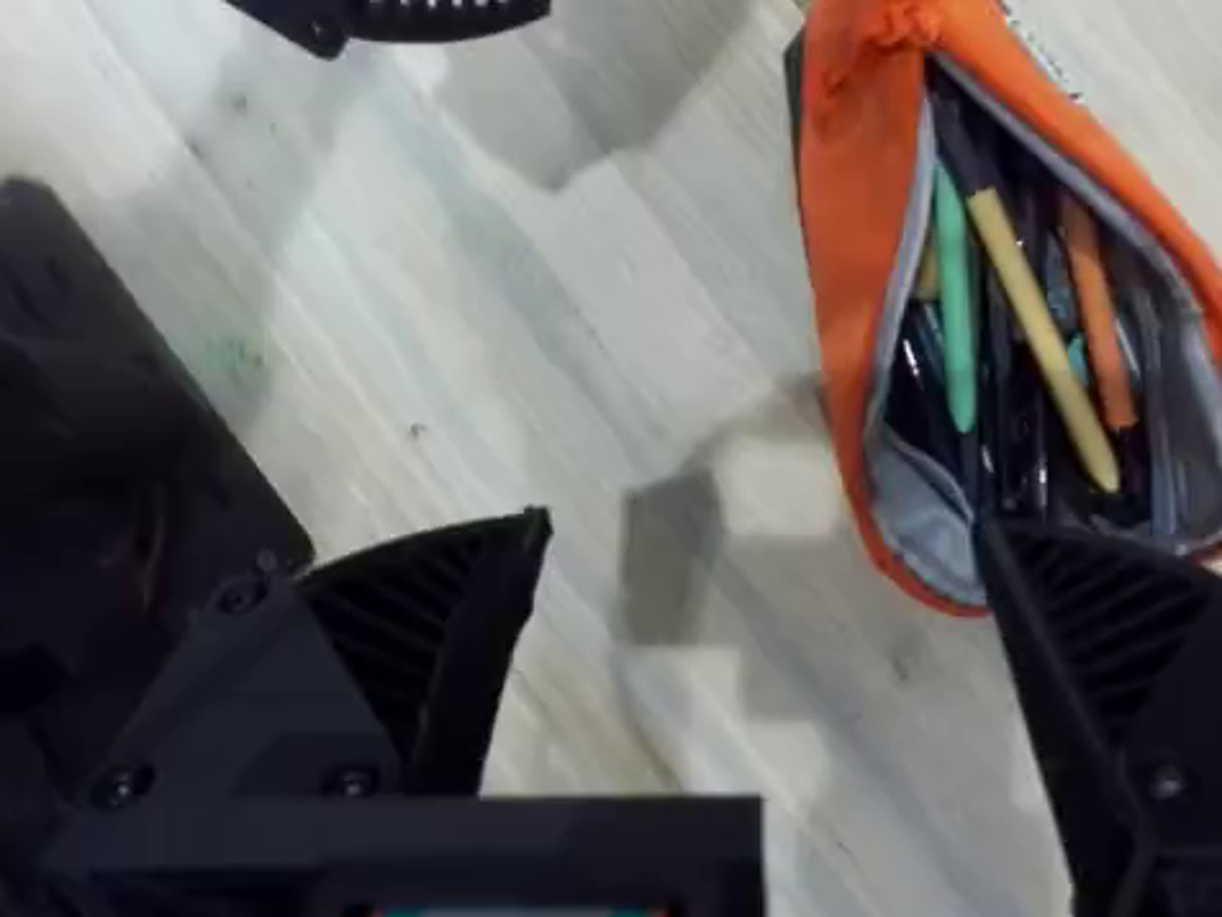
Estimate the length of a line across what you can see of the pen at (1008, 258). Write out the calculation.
True size ≈ 14.1 cm
Opposite edges: (940, 107), (1114, 490)
Size in the image = sqrt((1114 - 940)^2 + (490 - 107)^2) = 421 px
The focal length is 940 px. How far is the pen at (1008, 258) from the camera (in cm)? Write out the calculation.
Distance = focal length * true size / size in the image = 940 * 14.1 / 421 = 31.5 cm
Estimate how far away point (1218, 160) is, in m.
0.346
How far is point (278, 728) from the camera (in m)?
0.118
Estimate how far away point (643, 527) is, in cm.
38.2
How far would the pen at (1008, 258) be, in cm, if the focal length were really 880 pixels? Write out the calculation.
Distance = focal length * true size / size in the image = 880 * 14.1 / 421 = 29.5 cm
